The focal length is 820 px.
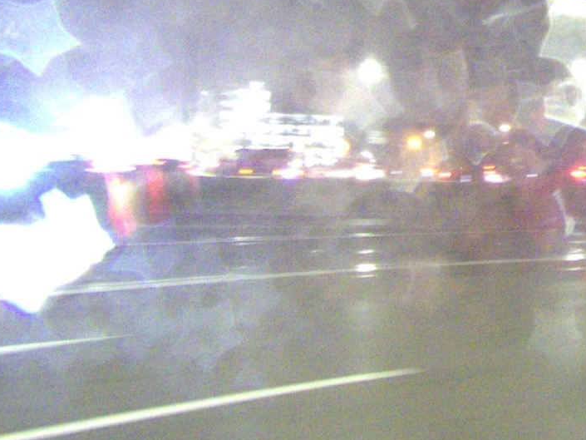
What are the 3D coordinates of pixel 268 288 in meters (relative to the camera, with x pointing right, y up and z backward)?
(-0.22, -0.66, -8.62)

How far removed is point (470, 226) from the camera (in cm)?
1491

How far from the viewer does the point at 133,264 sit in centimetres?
1005

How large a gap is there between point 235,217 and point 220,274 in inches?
229

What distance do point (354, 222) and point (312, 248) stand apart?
3.40 metres

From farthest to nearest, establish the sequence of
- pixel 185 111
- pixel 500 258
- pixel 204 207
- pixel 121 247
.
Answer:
pixel 185 111, pixel 204 207, pixel 121 247, pixel 500 258

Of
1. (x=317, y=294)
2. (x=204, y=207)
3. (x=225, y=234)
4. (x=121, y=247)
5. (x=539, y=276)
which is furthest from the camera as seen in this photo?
(x=204, y=207)

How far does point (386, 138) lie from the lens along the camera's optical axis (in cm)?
7943

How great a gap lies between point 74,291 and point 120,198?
368 inches

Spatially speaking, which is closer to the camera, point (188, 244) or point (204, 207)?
point (188, 244)

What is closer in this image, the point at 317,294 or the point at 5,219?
the point at 317,294

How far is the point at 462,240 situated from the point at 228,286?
515 centimetres

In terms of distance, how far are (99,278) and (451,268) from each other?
12.6 feet

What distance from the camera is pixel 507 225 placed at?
15287 millimetres

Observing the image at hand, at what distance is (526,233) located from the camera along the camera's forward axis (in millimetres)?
13891

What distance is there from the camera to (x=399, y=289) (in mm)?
8411

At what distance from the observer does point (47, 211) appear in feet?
52.2

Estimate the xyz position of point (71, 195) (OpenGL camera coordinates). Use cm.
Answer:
(-433, 53, -1820)

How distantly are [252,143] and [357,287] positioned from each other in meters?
55.9

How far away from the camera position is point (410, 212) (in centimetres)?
1710

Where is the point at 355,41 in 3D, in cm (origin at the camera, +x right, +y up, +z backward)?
(287, 801, -3830)

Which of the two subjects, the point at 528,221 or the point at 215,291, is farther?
the point at 528,221

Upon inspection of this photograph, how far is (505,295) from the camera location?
7978 mm
